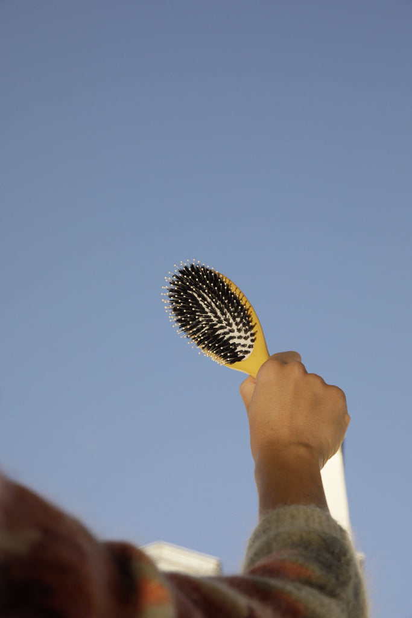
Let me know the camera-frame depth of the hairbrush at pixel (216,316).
Around 31.8 inches.
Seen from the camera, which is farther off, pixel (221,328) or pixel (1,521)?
Pixel (221,328).
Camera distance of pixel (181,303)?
Around 32.7 inches.
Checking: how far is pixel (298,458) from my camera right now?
Around 21.2 inches.
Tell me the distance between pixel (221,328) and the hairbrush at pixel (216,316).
Around 0.7 inches.
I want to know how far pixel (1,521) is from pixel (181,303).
Around 21.3 inches.
